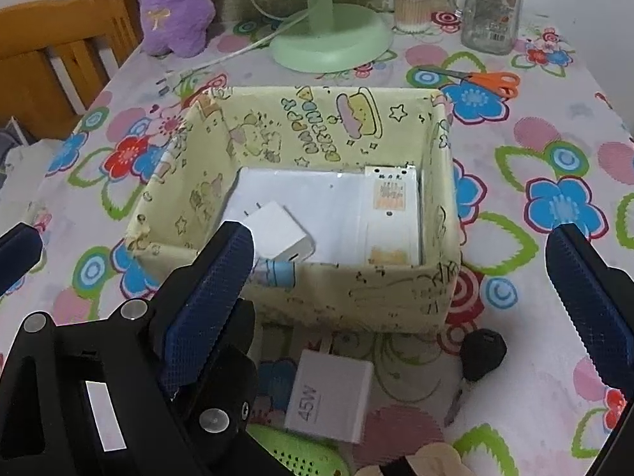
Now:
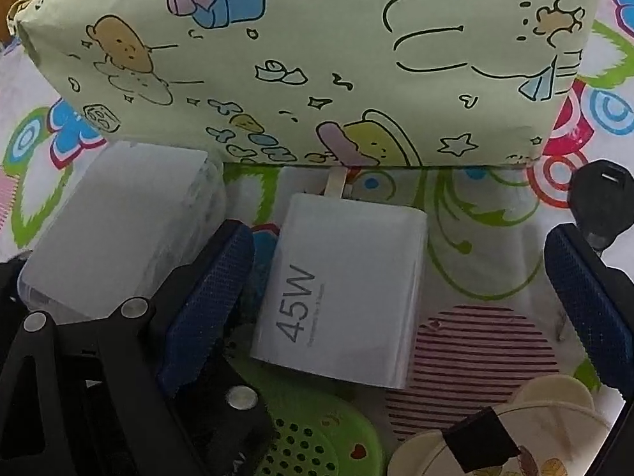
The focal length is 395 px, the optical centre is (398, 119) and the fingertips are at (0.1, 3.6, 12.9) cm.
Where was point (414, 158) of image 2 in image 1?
[369, 329]
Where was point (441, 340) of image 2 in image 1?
[381, 422]
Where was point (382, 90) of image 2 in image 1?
[349, 310]
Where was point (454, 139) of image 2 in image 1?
[389, 325]
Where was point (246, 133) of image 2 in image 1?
[275, 313]
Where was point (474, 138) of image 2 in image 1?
[399, 325]
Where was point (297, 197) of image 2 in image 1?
[305, 352]
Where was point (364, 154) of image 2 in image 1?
[341, 327]
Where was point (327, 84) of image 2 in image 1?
[323, 307]
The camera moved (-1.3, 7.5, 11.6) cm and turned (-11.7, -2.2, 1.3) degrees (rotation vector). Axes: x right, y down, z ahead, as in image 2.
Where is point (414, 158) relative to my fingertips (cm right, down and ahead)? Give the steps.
Same point in image 1: (369, 329)
Lens distortion: too large to triangulate
Estimated depth ≈ 14.4 cm
Right of the camera = (x - centre x) · depth / focal length = (414 - 398) · 14.4 / 395 = 0.6 cm
Down from the camera = (y - centre y) · depth / focal length = (158 - 119) · 14.4 / 395 = 1.4 cm
From the fingertips = (right, down, depth) - fingertips = (0.6, 1.4, 14.4) - (0.1, 3.6, 12.9) = (0.5, -2.2, 1.5) cm
Between the fingers? no
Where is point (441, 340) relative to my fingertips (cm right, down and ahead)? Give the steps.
Same point in image 1: (381, 422)
Lens distortion: too large to triangulate
Estimated depth ≈ 11.6 cm
Right of the camera ≈ 1.4 cm
Down from the camera ≈ 7.3 cm
From the fingertips = (right, down, depth) - fingertips = (1.4, 7.3, 11.6) - (0.1, 3.6, 12.9) = (1.3, 3.7, -1.3) cm
Between the fingers? no
